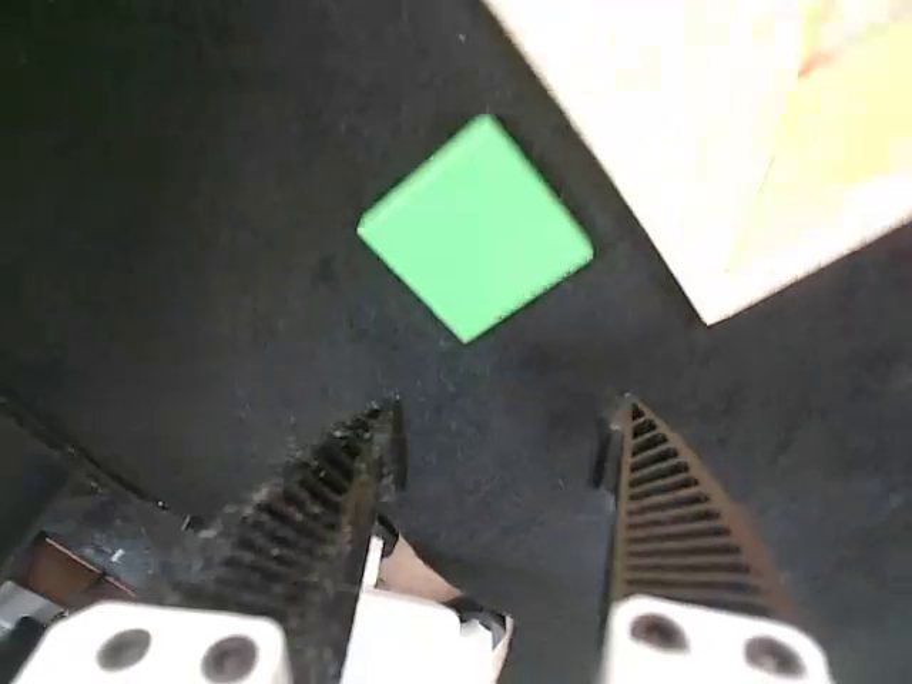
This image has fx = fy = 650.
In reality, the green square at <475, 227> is 0.036 m wide.
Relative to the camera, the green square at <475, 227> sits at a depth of 0.133 m.
